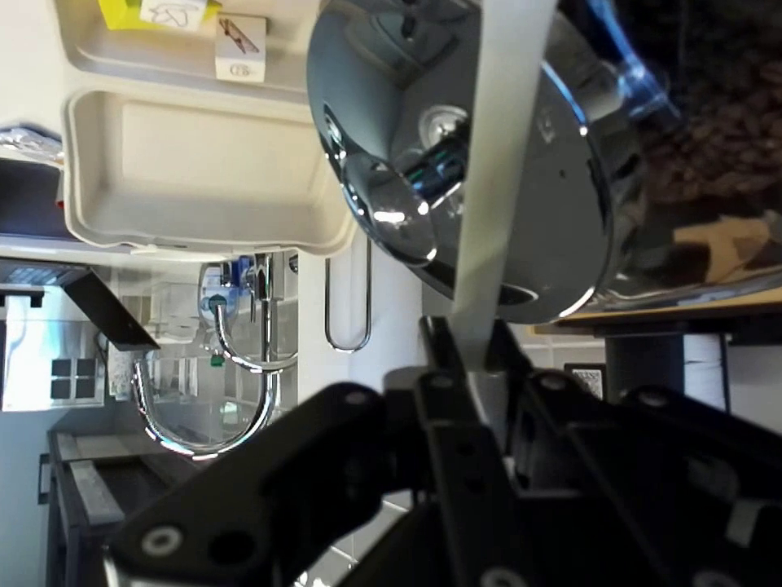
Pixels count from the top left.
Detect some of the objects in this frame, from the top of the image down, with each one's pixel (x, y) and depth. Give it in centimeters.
small white box: [240, 41]; 36.1 cm
white rectangular tray: [153, 170]; 50.5 cm
chrome faucet: [259, 279]; 109.0 cm

